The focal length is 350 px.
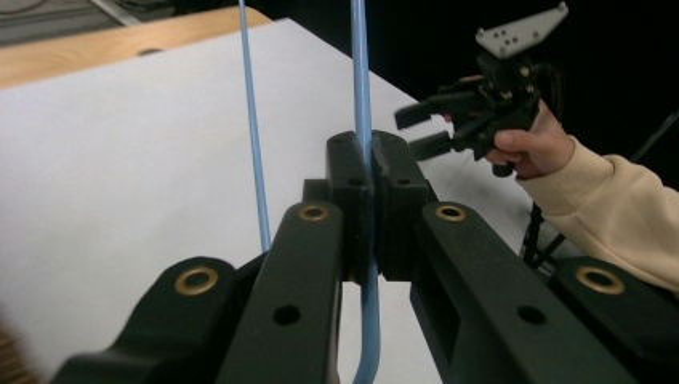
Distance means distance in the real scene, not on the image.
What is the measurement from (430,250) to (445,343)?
0.019m

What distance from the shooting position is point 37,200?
0.885 feet

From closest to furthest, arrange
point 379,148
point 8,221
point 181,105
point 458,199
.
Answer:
point 379,148 < point 8,221 < point 181,105 < point 458,199

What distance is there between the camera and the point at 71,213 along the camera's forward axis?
27.2 cm

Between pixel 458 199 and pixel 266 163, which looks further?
pixel 458 199

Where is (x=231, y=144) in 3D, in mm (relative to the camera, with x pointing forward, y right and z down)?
(374, -116, -51)

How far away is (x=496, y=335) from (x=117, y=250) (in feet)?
0.948

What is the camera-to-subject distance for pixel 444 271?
6.6 centimetres

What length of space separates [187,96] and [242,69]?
0.102 m

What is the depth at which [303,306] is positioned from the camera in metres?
0.054

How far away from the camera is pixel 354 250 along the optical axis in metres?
0.088

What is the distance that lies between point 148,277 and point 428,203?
0.813 feet

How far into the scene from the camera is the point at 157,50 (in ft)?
1.567

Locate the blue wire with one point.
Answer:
(360, 96)

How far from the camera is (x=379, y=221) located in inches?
3.51

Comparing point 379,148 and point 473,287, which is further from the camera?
point 379,148

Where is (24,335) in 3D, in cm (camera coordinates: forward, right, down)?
(21.3, -19.4, 8.8)

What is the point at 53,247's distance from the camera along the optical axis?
252 millimetres
